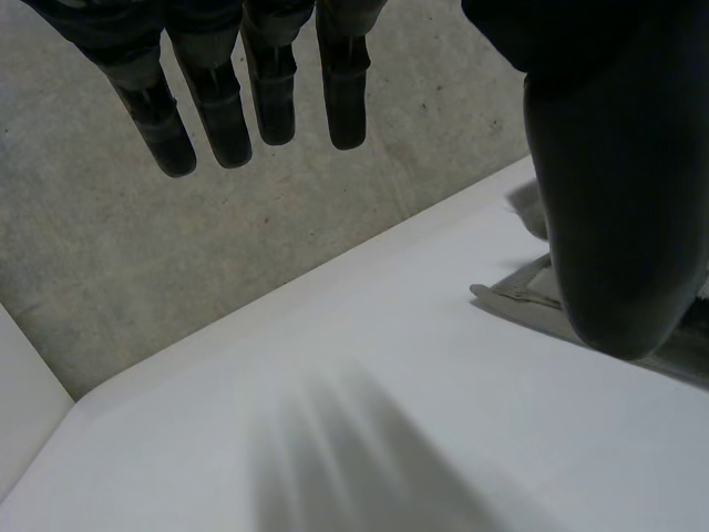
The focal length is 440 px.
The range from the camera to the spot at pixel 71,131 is 564 millimeters.
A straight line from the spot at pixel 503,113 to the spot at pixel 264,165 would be 418 millimeters long.
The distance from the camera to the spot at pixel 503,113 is 744 millimeters.
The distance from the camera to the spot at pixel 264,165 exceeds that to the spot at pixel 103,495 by 302 millimeters.
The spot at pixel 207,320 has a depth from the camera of 649 millimeters.
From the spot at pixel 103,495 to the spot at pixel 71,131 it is 458 millimeters.
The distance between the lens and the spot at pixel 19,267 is 570 millimeters.
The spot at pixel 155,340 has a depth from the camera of 633 millimeters.
